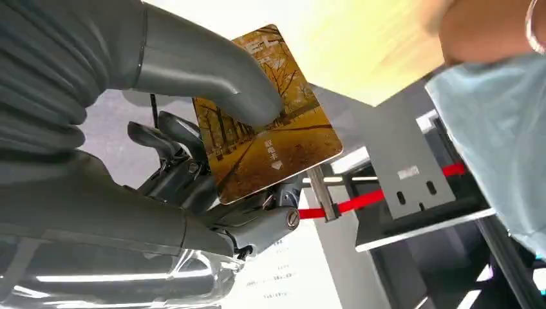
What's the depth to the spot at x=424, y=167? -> 37.2 inches.
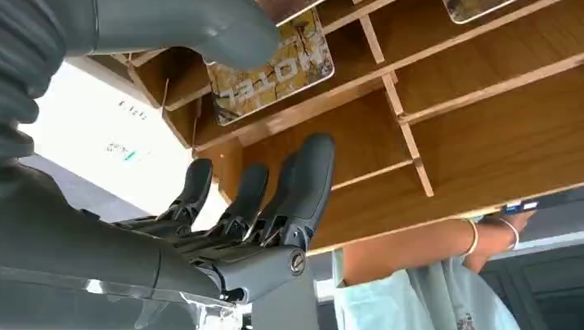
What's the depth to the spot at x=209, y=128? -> 7.2 inches.
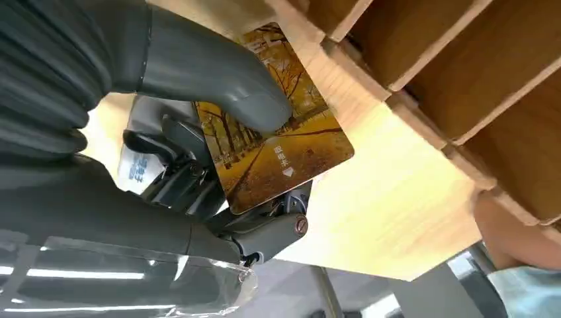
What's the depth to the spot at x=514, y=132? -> 4.6 inches.
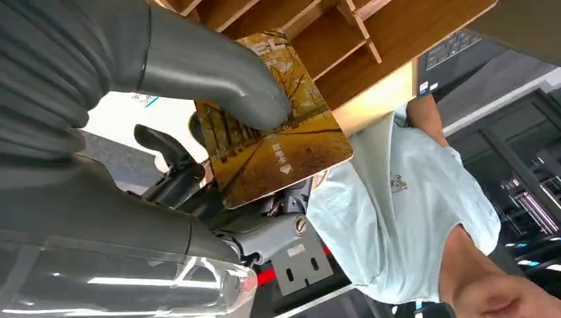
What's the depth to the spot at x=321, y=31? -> 9.8 inches.
